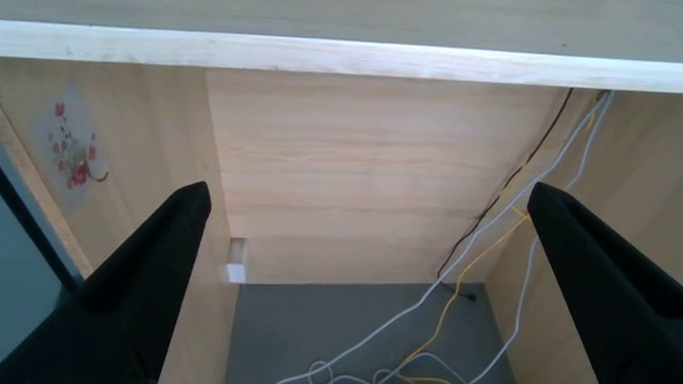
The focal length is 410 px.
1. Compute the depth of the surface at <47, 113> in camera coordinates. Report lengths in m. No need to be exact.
0.30 m
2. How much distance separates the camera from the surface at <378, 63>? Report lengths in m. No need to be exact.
0.21 m
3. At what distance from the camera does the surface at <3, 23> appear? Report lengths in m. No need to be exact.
0.20 m
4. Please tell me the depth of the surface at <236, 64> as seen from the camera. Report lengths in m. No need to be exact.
0.21 m
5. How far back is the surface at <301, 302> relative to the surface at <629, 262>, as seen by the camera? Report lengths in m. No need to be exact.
1.04 m
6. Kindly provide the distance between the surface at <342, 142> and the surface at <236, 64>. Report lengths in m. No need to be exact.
0.65 m
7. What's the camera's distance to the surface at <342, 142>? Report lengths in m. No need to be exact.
0.86 m
